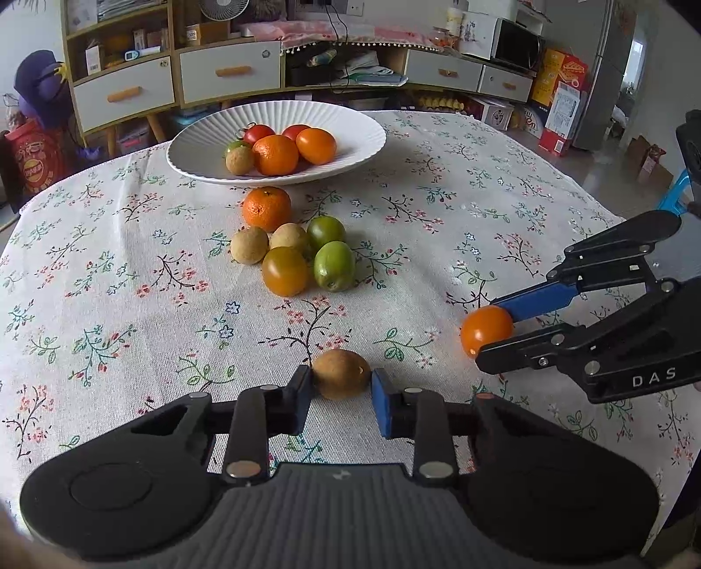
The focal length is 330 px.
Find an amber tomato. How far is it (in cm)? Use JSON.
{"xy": [285, 271], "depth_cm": 19.1}
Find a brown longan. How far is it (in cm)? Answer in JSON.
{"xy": [342, 373], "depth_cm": 14.9}
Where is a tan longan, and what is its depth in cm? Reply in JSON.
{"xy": [239, 159], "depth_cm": 24.7}
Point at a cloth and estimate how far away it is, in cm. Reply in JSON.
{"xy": [437, 227], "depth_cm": 26.4}
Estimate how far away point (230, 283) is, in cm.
20.6
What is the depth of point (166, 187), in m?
0.284
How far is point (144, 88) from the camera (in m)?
0.774
